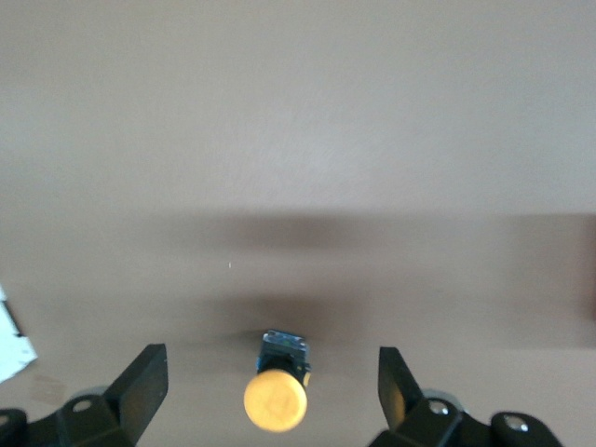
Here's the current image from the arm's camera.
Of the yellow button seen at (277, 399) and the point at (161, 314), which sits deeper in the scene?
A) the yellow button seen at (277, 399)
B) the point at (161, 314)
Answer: B
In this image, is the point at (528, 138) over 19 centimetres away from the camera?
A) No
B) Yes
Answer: B
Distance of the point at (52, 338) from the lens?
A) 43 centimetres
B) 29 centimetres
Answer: B
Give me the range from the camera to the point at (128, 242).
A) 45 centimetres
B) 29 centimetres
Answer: B
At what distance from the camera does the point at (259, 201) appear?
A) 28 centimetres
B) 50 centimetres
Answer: A
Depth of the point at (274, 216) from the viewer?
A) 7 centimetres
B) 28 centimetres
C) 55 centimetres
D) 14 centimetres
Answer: B
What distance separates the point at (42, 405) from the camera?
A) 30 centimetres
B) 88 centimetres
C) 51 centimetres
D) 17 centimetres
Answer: A
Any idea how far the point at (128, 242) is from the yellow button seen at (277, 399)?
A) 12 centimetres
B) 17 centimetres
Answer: B
